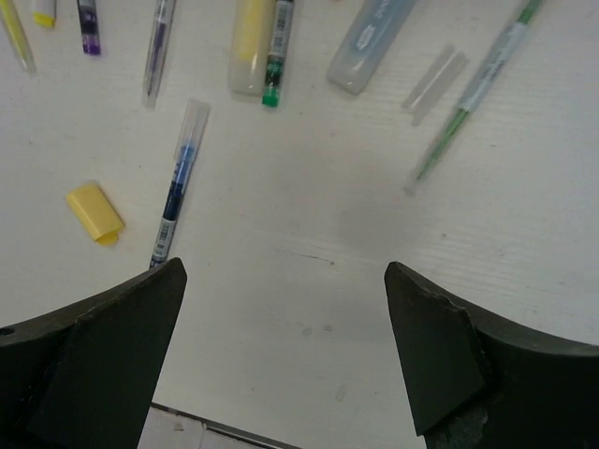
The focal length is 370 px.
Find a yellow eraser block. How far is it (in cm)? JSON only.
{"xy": [103, 224], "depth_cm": 26.2}
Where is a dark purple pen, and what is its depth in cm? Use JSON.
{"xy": [88, 18], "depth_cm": 24.1}
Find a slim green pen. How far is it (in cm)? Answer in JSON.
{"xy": [506, 44], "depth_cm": 19.6}
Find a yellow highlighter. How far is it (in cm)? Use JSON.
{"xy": [23, 56], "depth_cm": 26.4}
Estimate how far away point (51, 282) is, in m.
0.31
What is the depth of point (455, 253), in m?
0.23
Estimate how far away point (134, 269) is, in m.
0.28
